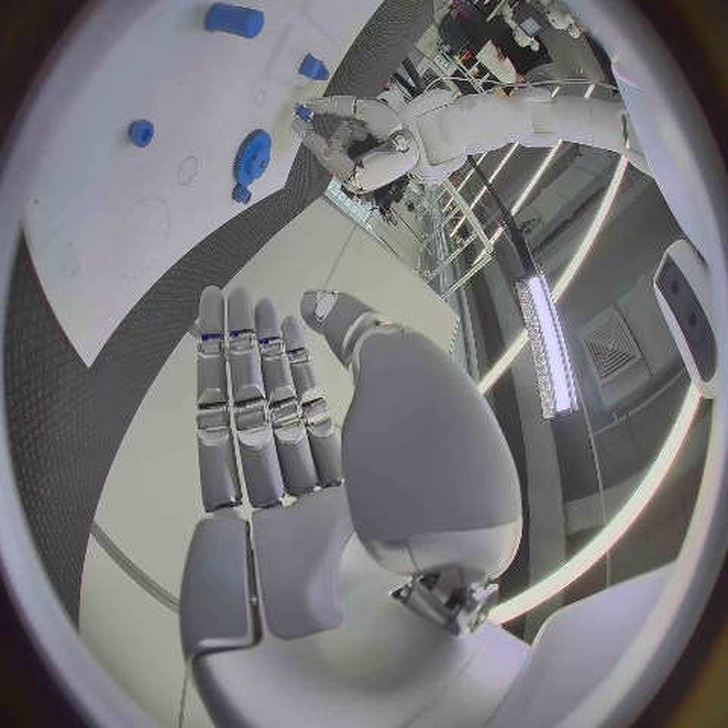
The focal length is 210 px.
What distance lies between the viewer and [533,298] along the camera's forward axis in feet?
1.515

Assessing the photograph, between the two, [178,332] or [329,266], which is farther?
[329,266]

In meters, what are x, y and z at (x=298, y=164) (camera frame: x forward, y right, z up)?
(0.302, -0.109, 0.298)

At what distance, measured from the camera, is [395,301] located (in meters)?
1.134

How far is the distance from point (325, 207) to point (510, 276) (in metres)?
2.243

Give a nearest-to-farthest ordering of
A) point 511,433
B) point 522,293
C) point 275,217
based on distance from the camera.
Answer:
1. point 275,217
2. point 522,293
3. point 511,433

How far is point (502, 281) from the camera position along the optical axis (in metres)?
2.033

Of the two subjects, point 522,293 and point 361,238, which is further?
point 361,238

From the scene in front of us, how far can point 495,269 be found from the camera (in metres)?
2.169

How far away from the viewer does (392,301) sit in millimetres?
1130

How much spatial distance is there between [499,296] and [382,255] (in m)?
1.848

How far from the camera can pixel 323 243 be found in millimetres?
1016

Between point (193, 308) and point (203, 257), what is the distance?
0.075 metres

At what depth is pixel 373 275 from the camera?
109.5 cm

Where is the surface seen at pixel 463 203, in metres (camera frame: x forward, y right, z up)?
(0.925, 0.608, 0.724)

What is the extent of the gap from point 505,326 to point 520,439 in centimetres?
99.5

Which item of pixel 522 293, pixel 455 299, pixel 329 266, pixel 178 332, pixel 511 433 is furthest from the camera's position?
pixel 455 299

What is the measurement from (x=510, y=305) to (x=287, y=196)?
7.993 feet

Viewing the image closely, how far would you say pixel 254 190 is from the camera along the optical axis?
23.0cm

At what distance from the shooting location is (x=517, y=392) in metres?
1.615

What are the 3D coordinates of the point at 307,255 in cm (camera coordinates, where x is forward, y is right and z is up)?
(99.1, -25.8, 45.1)

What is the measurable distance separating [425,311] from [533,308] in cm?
73.9

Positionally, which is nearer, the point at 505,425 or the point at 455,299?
the point at 505,425
